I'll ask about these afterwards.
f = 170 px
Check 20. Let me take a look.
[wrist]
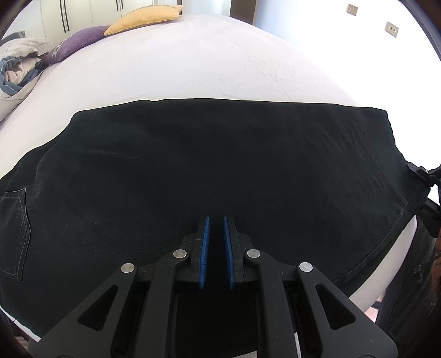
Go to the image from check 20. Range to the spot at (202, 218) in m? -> About 0.11 metres.
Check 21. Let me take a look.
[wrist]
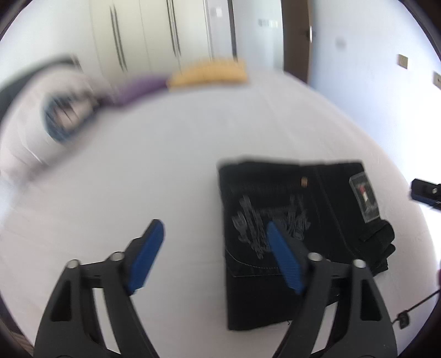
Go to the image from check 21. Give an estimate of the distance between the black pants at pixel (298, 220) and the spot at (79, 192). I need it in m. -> About 0.47 metres.
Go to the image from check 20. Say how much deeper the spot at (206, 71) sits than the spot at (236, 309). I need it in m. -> About 0.14 metres.
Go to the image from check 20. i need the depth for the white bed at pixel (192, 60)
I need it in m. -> About 0.27 metres.
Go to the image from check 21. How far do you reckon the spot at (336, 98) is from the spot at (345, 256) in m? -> About 2.07 metres.
